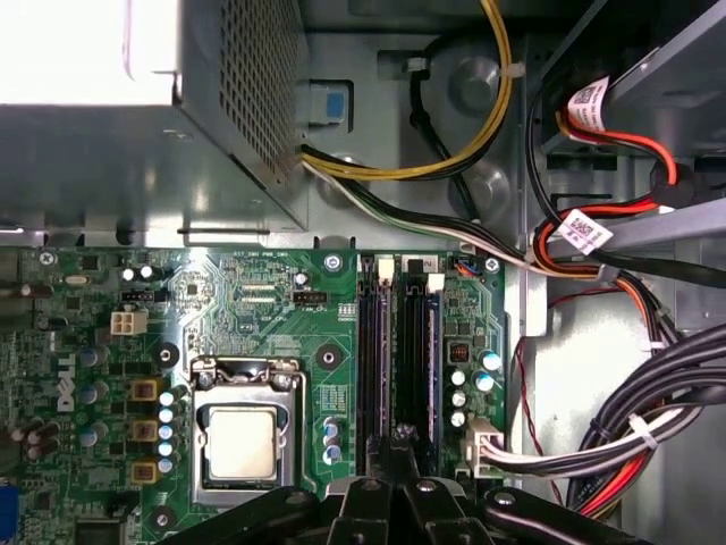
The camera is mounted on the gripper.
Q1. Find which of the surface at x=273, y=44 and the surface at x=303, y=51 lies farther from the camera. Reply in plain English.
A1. The surface at x=303, y=51 is deeper.

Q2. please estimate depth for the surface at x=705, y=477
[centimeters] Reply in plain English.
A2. Roughly 22.3 cm from the viewpoint.

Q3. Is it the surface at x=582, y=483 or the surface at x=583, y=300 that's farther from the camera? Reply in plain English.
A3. Probably the surface at x=583, y=300.

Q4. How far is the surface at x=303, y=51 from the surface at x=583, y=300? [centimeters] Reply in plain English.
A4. Approximately 17.6 cm.

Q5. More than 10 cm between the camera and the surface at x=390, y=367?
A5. Yes

